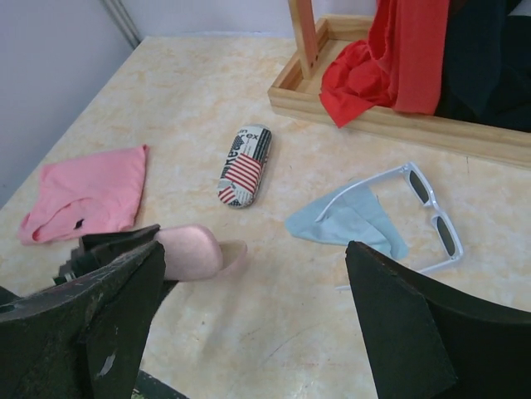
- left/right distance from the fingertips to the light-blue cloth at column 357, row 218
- Right: 133 millimeters
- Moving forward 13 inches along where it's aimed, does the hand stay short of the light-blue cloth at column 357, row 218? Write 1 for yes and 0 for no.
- 0
